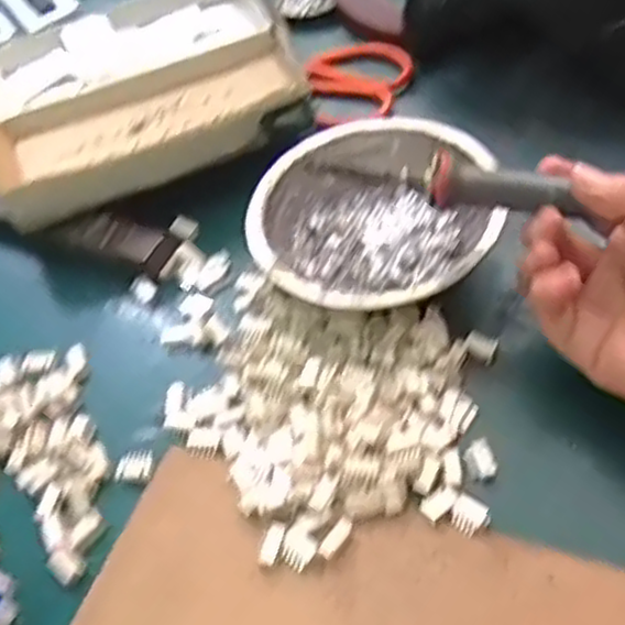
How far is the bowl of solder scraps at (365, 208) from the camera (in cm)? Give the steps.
Endpoints: (244, 218), (507, 216)
Physical span ≈ 13.7 cm
Span in the image = sqrt((507 - 244)^2 + (218 - 216)^2) = 263 px
Focal length ≈ 800 px
Depth = focal length * physical span / span in the image = 800 * 13.7 / 263 = 41.7 cm
